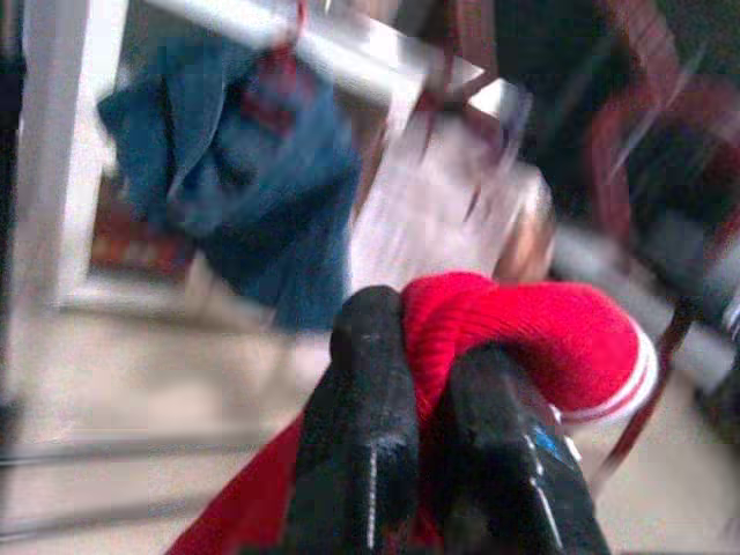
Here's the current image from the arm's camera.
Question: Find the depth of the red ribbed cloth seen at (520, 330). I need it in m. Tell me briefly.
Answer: Along the camera's viewing axis, the red ribbed cloth seen at (520, 330) is 0.068m out.

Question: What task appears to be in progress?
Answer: Handling or hanging clothing

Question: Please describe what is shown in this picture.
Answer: A black two-fingered gripper holds a red ribbed fabric item with white edging, while blue and whitish fabric items hang in the blurred background.

